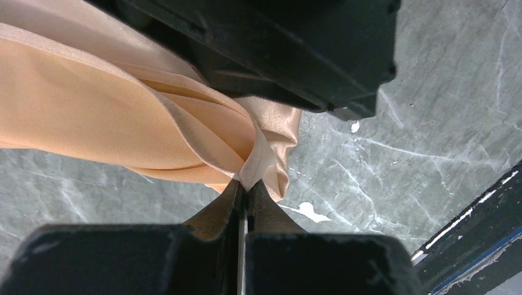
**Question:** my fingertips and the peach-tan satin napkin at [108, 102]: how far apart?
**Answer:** 9.4cm

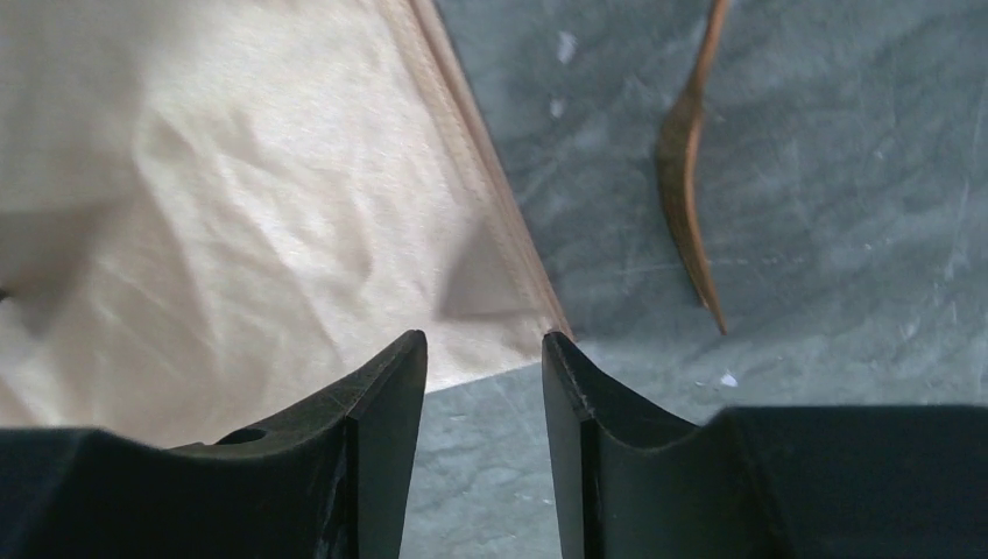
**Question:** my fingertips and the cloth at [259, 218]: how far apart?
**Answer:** 8.6cm

